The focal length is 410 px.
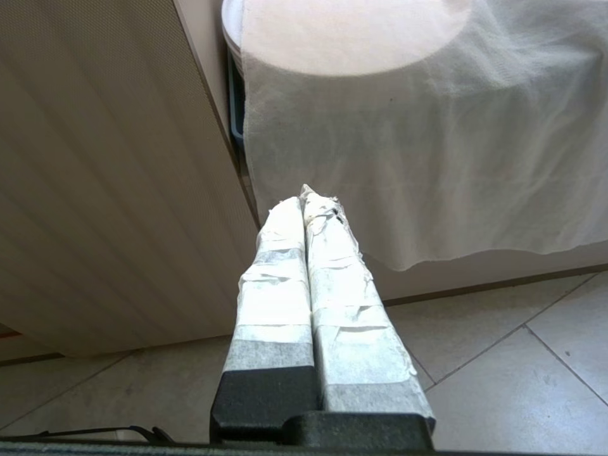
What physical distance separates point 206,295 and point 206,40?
35.3cm

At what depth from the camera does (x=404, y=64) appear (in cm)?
35.6

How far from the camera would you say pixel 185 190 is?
14.92 inches

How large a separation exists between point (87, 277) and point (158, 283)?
0.287 ft

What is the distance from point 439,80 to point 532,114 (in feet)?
0.345

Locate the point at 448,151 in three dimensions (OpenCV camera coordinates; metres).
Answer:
(0.140, -0.075, 0.411)

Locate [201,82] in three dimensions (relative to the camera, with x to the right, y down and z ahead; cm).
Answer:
(-7.5, -10.6, 28.9)

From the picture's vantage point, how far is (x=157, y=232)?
429 mm

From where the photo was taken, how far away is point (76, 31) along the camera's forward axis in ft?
0.795

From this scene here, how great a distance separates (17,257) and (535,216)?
0.616 meters

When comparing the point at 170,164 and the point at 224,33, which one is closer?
the point at 170,164

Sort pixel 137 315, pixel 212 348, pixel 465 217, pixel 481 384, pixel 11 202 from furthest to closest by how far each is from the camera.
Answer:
pixel 212 348 > pixel 481 384 > pixel 137 315 > pixel 465 217 > pixel 11 202

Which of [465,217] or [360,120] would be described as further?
[465,217]

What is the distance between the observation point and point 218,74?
13.62 inches

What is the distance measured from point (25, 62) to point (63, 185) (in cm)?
12.7

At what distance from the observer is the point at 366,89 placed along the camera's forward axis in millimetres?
357

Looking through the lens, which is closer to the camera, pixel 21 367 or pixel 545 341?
pixel 545 341

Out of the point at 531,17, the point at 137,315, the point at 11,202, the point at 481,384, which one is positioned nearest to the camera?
the point at 11,202

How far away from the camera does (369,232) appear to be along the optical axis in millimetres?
498

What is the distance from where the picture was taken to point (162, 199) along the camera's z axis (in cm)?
38.5

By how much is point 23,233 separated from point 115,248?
0.302 ft

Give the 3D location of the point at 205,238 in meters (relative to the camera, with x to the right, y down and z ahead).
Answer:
(-0.111, 0.011, 0.451)

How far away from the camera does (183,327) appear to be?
65.2 cm
